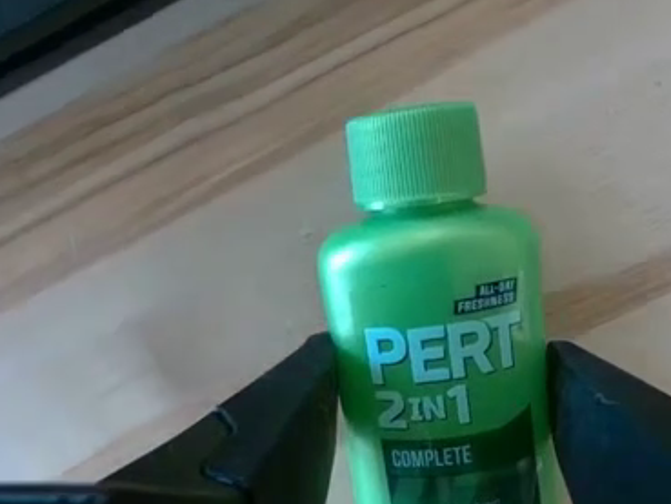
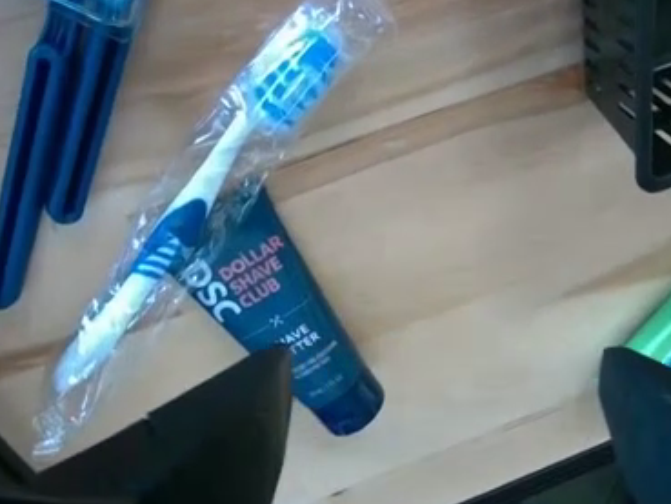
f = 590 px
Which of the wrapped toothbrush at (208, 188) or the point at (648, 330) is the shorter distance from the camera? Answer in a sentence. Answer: The wrapped toothbrush at (208, 188) is the nearer one.
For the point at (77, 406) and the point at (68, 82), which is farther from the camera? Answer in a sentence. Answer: The more distant is the point at (77, 406).
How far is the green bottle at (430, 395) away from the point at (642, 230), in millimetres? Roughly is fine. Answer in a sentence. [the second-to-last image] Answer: I'd say 56 millimeters.
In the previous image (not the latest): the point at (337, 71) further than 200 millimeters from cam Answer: no
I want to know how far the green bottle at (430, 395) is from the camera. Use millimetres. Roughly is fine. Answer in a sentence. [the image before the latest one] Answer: It's roughly 88 millimeters from the lens.
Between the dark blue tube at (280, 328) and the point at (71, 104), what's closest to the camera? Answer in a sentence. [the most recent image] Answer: The point at (71, 104) is closer to the camera.
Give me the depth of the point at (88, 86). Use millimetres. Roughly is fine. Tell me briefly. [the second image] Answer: Approximately 173 millimeters.
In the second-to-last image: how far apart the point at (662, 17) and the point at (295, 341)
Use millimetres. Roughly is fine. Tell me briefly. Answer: ~93 millimeters
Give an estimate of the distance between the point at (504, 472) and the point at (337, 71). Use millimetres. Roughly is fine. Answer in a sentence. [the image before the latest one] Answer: My estimate is 77 millimeters.
